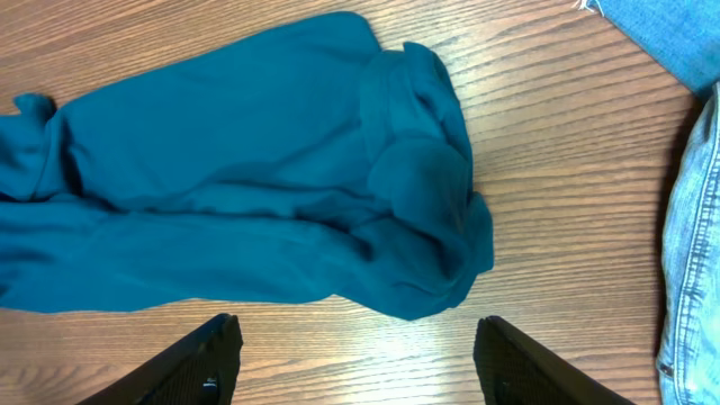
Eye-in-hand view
Compute the depth of the spot at x=198, y=110 in camera coordinates. Report lengths in centimetres. Leave out the unit.
35.5

depth from camera for the spot at x=466, y=277
Report lengths in centimetres. Leave out the unit.
29.5

Measure how far the spot at x=215, y=188 and the spot at x=560, y=244 are from each other. Report lengths in centimetres. Leave out the unit.
32.1

